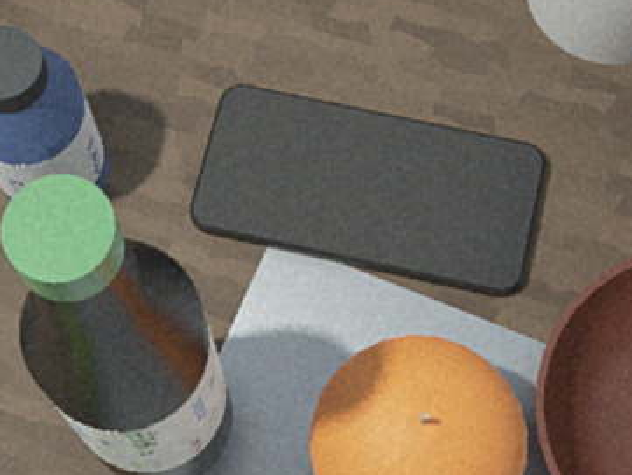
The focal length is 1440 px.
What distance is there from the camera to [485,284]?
59.9 cm

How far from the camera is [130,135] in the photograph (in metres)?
0.633

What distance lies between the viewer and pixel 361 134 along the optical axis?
62.3cm

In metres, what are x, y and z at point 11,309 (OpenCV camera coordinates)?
(-0.130, 0.031, 0.607)

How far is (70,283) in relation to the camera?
1.210ft

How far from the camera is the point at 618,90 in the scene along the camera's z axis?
2.090 feet

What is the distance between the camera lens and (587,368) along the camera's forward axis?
0.579 m

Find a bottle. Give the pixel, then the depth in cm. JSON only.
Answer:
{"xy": [27, 111], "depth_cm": 53.9}

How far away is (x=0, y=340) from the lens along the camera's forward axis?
0.603 metres

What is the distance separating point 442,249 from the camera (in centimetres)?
60.5
